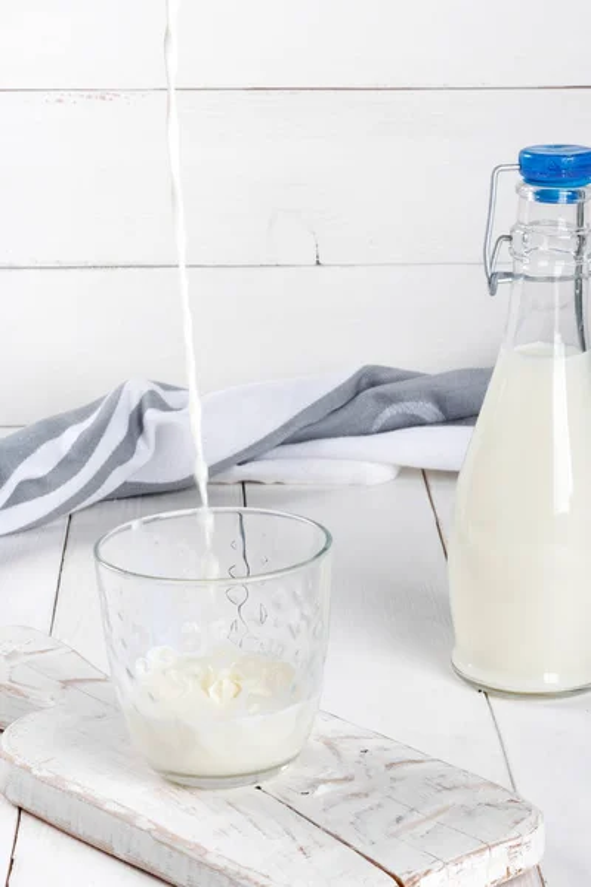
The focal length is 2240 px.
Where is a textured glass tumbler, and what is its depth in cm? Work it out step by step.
Pixel: (216, 639)
Edges: (213, 509), (222, 787)
Apparent size = √((222 - 213)² + (787 - 509)²) = 278 px
Actual size ≈ 10.1 cm
Depth = focal length × actual size / apparent size = 2240 × 10.1 / 278 = 81.4 cm
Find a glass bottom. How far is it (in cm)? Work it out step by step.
Pixel: (223, 779)
Edges: (158, 775), (291, 763)
Apparent size = √((291 - 158)² + (775 - 763)²) = 134 px
Actual size ≈ 4.8 cm
Depth = focal length × actual size / apparent size = 2240 × 4.8 / 134 = 80.2 cm
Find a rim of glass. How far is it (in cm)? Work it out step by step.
Pixel: (217, 512)
Edges: (93, 547), (330, 541)
Apparent size = √((330 - 93)² + (547 - 541)²) = 237 px
Actual size ≈ 8.6 cm
Depth = focal length × actual size / apparent size = 2240 × 8.6 / 237 = 81.3 cm
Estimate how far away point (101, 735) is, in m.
0.845
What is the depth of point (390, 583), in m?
1.065
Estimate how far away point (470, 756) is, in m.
0.870
